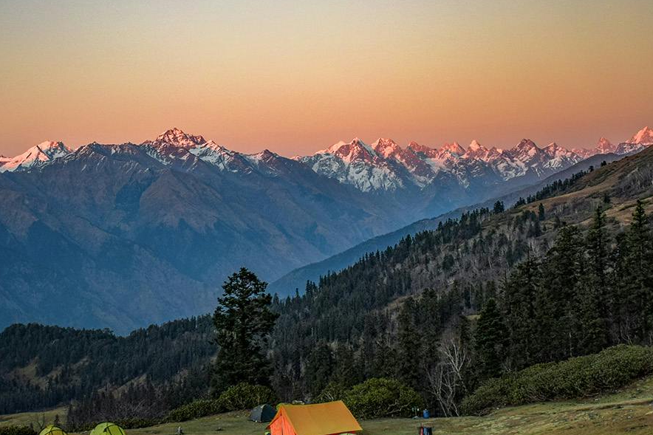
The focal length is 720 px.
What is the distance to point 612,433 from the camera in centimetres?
4842

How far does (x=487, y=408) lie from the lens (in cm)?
7784

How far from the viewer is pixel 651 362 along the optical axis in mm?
69219

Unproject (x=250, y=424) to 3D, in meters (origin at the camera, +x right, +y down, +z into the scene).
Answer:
(-8.49, 22.24, 79.58)

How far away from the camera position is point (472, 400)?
8030 cm

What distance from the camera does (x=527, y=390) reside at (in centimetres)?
7442

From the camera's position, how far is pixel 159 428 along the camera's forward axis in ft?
256

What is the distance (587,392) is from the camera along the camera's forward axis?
6921 cm

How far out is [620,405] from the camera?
190 ft

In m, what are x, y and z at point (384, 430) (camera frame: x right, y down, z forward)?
(5.02, 19.51, 69.52)

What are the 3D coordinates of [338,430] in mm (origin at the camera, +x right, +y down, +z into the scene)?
(795, 19178, 67806)

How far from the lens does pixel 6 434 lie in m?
76.9
